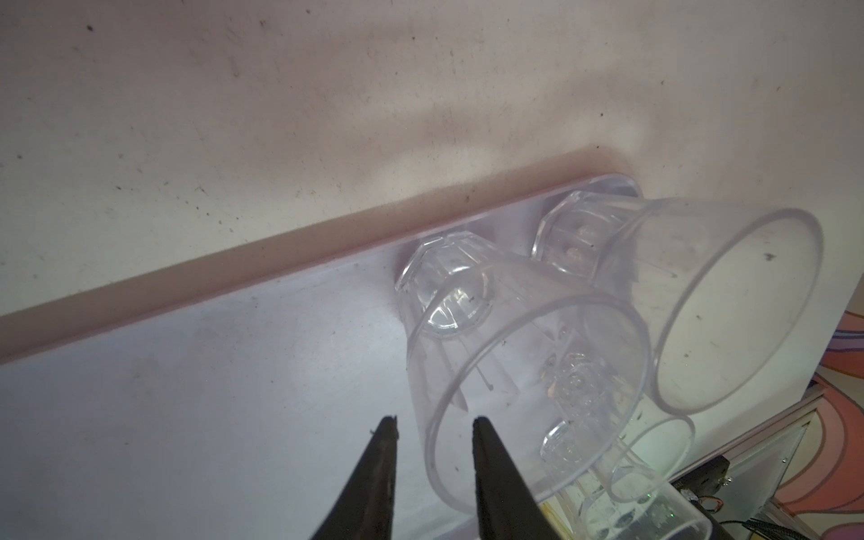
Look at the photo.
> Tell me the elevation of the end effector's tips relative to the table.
0.084 m.
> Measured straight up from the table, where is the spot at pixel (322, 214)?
0.000 m.
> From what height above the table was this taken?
0.147 m.
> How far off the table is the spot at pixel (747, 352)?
0.085 m.
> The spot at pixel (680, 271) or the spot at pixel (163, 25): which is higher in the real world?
The spot at pixel (680, 271).
